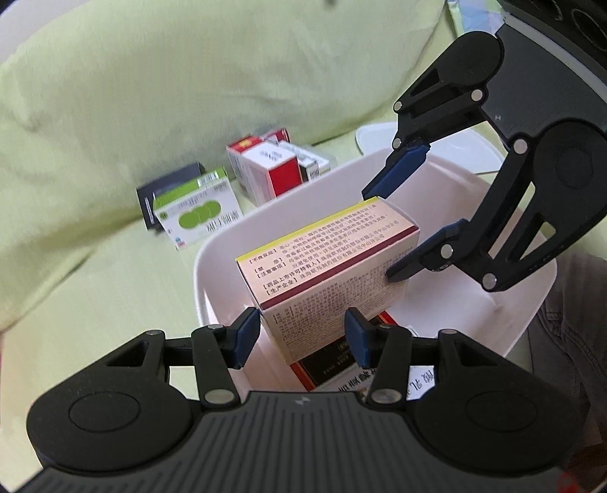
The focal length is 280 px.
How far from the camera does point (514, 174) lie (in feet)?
0.307

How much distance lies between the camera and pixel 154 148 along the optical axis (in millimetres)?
409

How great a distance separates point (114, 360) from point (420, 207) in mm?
353

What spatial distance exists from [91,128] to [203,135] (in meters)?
0.203

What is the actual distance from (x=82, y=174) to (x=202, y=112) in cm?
24.3

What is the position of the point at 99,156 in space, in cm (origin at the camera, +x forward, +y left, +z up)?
(37.2, 35.0, 15.8)

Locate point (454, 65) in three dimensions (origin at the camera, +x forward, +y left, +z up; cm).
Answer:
(12.0, -8.6, 10.5)

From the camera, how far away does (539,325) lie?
236mm

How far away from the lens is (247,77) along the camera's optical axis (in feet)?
1.308

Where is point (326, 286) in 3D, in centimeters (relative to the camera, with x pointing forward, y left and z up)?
(14.5, -1.1, -1.9)

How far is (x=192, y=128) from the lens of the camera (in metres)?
0.418

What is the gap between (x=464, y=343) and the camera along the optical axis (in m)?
0.086

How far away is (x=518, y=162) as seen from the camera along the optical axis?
0.092m

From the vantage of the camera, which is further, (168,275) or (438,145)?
(438,145)

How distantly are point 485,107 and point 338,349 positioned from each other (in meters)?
0.235

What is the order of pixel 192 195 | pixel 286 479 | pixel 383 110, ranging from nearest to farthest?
pixel 286 479 < pixel 192 195 < pixel 383 110

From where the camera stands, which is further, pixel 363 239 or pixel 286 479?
pixel 363 239

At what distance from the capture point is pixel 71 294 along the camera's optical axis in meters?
0.419

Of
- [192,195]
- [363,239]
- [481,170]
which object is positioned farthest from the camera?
[481,170]

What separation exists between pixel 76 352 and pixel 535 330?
0.656 meters

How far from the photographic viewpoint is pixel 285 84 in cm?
43.3

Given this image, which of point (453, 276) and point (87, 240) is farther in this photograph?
point (87, 240)

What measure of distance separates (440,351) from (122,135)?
50.1 centimetres
